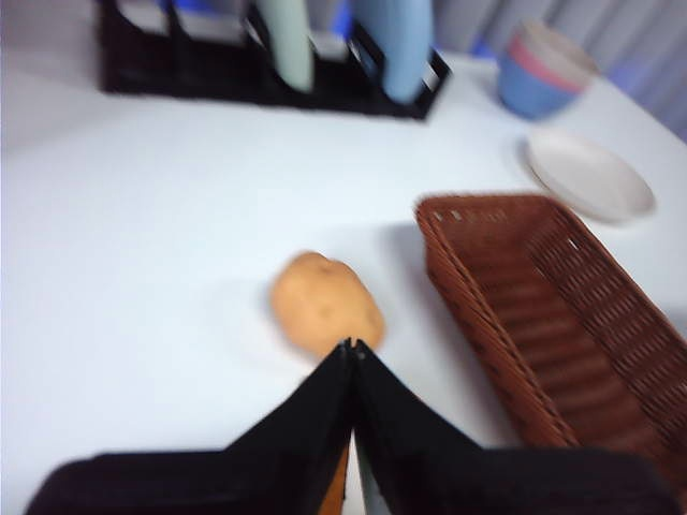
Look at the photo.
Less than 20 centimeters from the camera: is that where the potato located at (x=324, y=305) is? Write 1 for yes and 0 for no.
0

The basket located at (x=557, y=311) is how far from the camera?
The camera is 44.9 centimeters from the basket located at (x=557, y=311).

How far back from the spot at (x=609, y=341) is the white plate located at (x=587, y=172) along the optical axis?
By about 29.2 centimeters.

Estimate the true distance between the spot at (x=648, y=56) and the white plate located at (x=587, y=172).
Somewhere around 57.8 centimeters.

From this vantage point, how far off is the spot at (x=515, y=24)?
Roughly 91.4 centimeters.

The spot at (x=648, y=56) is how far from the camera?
Roughly 108.3 centimeters from the viewpoint.

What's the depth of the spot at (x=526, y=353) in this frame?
Maybe 41.1 centimeters.

